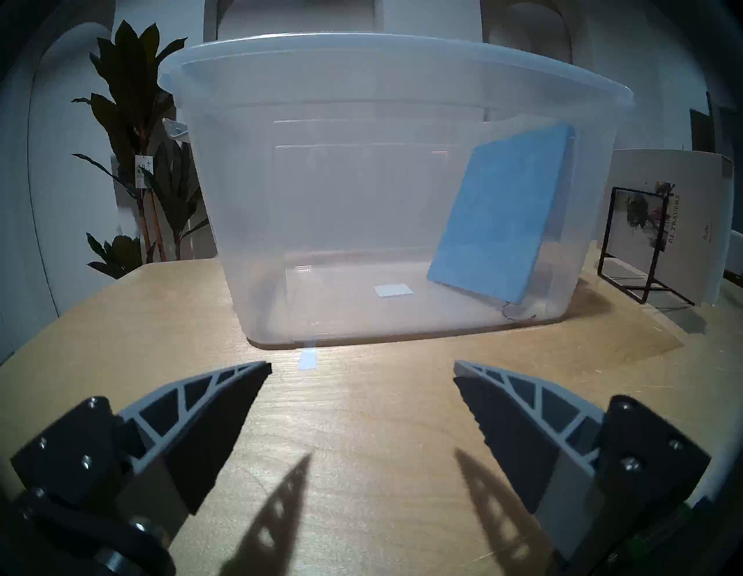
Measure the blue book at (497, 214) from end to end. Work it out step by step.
Physical span ≈ 13.6 cm
Endpoints: (473, 292), (524, 132)
Apparent span = sqrt((524 - 473)^2 + (292 - 132)^2) = 168 px
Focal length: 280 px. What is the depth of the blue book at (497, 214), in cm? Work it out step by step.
Depth = focal length * physical span / apparent span = 280 * 13.6 / 168 = 22.7 cm
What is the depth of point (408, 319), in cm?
25.8
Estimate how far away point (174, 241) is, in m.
1.184
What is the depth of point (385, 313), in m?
0.252
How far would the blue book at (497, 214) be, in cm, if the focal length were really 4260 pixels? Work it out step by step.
Depth = focal length * physical span / apparent span = 4260 * 13.6 / 168 = 344.9 cm
